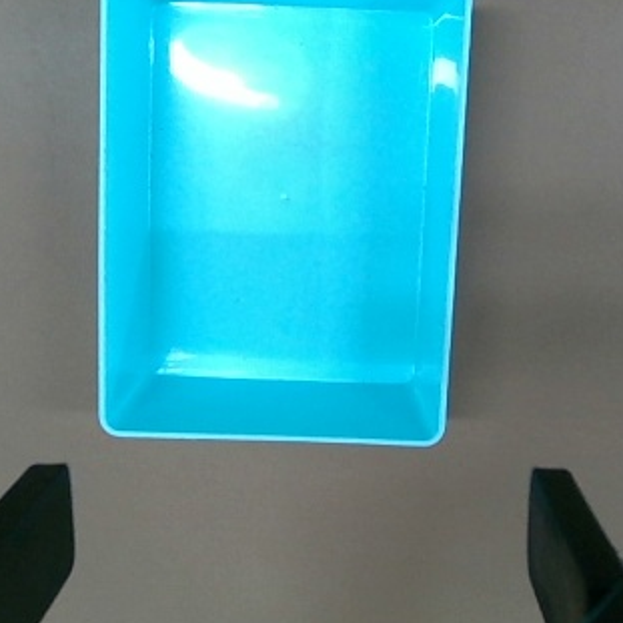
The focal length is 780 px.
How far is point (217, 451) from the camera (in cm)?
64.9
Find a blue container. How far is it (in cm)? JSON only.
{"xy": [287, 105], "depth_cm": 61.4}
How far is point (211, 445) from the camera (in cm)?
64.8
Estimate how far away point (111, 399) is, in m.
0.549
